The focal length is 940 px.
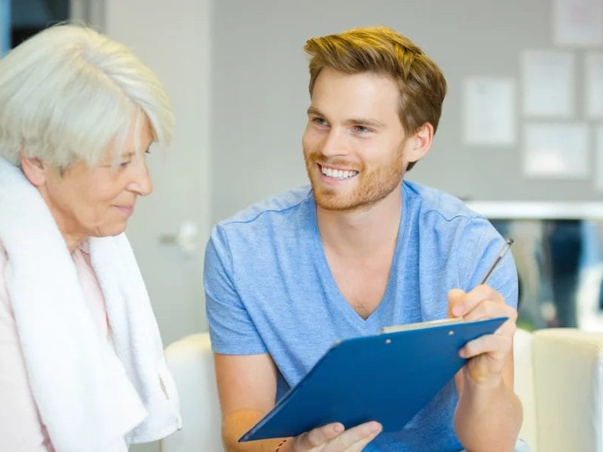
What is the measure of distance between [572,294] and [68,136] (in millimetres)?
2642

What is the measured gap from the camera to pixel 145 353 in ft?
4.90

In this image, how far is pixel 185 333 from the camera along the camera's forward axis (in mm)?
4028

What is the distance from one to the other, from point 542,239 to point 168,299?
5.13ft

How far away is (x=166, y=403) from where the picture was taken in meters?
1.53

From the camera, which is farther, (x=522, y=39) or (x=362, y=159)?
(x=522, y=39)

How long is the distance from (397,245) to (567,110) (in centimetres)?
281

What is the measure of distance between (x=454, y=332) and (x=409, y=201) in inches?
23.4

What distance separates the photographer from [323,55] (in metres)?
1.82

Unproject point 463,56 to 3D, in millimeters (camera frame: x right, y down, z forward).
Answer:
(731, -765, 4250)

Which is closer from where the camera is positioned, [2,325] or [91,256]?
[2,325]

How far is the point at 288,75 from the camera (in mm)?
4199

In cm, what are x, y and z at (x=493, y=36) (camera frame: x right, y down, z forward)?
(87, -86, 427)

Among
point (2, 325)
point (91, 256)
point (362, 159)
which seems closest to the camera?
point (2, 325)

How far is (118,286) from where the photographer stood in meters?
1.49

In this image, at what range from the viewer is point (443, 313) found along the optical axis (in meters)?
1.70

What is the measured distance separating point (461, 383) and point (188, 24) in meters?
2.75

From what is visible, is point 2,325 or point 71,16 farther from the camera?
point 71,16

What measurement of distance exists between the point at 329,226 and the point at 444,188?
98.2 inches

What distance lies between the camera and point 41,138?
1.26m

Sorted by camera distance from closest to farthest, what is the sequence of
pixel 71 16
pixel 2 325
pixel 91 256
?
pixel 2 325
pixel 91 256
pixel 71 16

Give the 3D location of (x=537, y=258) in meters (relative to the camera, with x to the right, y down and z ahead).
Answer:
(0.86, 0.12, 3.46)

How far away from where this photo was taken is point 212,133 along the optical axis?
13.6ft
